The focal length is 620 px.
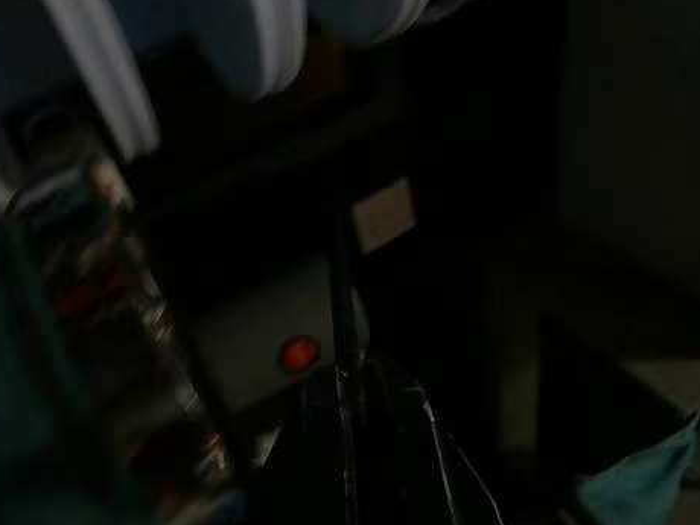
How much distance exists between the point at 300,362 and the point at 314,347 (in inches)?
0.95

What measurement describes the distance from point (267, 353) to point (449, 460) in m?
0.629

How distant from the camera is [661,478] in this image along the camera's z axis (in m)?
0.860

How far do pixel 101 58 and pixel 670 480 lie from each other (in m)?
0.881

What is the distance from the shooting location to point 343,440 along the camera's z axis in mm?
84

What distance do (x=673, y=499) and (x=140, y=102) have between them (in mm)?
898

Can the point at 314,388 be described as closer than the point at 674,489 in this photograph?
Yes

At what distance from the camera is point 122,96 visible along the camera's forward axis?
373mm

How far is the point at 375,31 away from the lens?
0.466 m

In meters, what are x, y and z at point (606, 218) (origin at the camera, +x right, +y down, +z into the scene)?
(0.358, -0.062, 0.895)

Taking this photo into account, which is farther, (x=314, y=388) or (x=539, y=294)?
(x=539, y=294)

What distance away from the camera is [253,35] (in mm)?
401

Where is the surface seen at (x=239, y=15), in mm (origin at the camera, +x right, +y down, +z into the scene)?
(-72, -161, 398)

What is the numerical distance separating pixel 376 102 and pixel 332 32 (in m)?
0.300

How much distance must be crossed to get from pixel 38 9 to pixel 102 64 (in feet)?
0.140

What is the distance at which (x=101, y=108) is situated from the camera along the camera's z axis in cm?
37.4

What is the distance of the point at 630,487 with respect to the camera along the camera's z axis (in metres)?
0.859

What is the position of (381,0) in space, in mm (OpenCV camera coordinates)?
(22, -187, 441)

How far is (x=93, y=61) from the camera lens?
34.2 cm

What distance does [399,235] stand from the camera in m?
0.881
